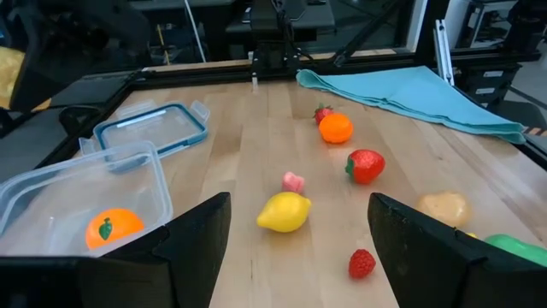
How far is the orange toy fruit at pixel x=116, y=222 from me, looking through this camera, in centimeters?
~27.6 cm.
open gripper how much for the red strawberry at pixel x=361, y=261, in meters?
~0.029 m.
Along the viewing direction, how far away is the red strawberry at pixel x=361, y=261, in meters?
~0.263 m.
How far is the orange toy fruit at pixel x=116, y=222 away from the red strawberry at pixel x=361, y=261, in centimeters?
~24.5 cm.
